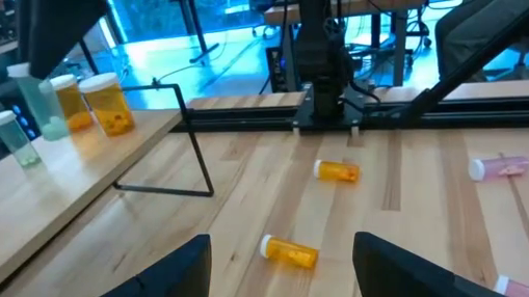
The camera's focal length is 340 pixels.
Question: If a pointer landed on the white cap located at 98,82 when it was meant for the pink pill bottle located at 486,169, which direction would correct it, left or right?
Options: left | right
Answer: right

Question: To approach the pink pill bottle located at 486,169, should a gripper at the image's centre head left or right in the picture?
Options: right | left
Answer: right

